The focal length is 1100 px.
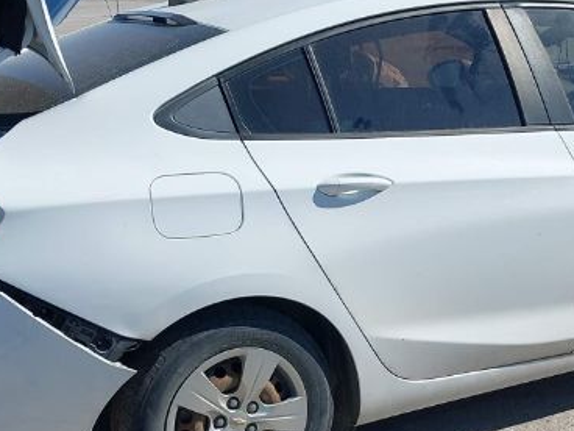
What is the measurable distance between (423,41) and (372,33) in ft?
0.68

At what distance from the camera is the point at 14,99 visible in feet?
11.9

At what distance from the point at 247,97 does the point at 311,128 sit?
238 mm

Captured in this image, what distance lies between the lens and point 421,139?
3.82 meters

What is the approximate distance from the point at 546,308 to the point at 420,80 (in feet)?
3.15

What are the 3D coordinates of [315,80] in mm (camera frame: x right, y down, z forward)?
(99, -452, 3746)

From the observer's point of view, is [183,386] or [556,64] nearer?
[183,386]

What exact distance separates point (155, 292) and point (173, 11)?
138 centimetres

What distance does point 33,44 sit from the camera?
11.7ft

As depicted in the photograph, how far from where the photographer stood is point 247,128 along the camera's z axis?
3574 mm

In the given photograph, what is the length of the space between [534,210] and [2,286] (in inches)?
73.4

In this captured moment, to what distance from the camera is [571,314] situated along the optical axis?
409cm

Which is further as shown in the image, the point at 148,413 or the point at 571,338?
the point at 571,338

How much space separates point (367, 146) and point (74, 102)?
96cm

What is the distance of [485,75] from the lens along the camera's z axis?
406 centimetres

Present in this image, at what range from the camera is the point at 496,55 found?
4.09m

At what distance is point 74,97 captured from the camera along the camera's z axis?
3533 millimetres

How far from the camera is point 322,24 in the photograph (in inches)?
150

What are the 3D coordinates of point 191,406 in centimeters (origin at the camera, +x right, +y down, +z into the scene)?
(-30, 59, 340)

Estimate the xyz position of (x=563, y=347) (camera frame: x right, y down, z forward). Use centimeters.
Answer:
(105, 50, 411)
